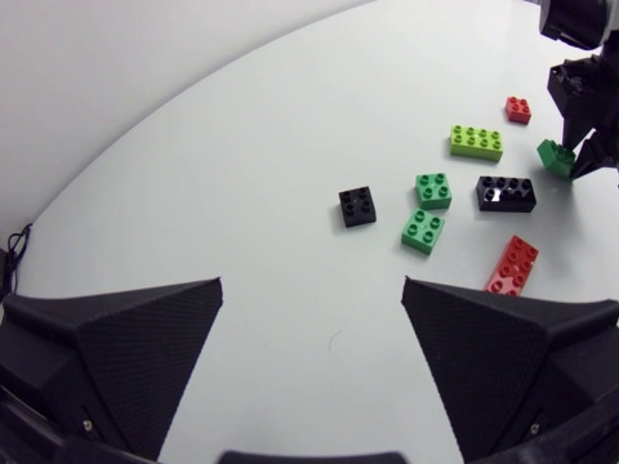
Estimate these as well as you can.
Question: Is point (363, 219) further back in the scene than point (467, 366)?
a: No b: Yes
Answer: b: Yes

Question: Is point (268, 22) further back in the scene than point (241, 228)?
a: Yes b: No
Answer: a: Yes

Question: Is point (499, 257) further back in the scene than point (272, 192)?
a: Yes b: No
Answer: b: No

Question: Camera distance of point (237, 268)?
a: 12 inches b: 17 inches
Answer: a: 12 inches

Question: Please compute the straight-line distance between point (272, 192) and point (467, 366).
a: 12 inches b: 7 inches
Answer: a: 12 inches

